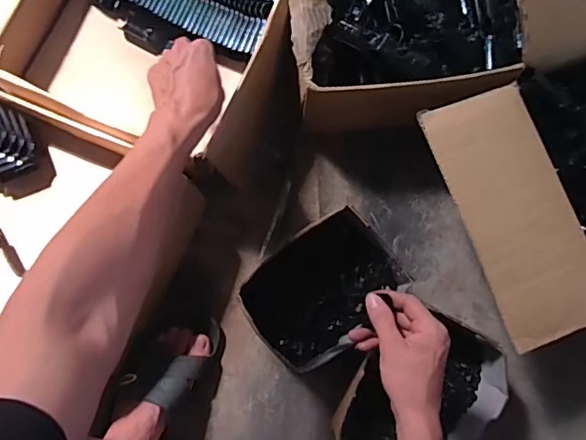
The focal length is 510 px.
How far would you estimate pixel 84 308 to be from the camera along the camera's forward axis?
0.335m

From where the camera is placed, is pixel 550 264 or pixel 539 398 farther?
pixel 539 398

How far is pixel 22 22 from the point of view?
0.637 m

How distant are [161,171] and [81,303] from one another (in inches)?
5.51

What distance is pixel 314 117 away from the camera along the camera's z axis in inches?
28.70

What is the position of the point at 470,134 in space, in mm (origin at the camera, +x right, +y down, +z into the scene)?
(210, -101, 602)

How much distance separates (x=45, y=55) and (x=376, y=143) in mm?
469

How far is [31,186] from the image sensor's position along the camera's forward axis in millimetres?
652

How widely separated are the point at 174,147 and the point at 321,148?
0.331m

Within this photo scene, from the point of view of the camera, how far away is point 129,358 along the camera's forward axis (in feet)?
2.220

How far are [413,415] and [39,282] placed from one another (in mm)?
340

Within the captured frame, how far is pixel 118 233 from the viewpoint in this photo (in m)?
0.373

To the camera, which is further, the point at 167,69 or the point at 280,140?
the point at 280,140

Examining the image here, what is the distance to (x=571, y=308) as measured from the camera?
58.8 centimetres

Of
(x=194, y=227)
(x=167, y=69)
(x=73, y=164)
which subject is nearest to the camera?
(x=167, y=69)

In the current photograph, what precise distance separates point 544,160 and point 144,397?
1.871ft

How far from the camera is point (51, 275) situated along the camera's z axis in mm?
331

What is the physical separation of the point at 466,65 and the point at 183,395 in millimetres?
575

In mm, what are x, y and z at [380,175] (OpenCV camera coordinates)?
(129, -65, 751)

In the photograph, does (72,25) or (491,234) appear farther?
(72,25)

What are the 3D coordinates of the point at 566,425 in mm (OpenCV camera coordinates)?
(379, 284, 704)

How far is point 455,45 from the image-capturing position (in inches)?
27.59

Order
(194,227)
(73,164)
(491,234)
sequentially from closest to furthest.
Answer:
(491,234)
(73,164)
(194,227)
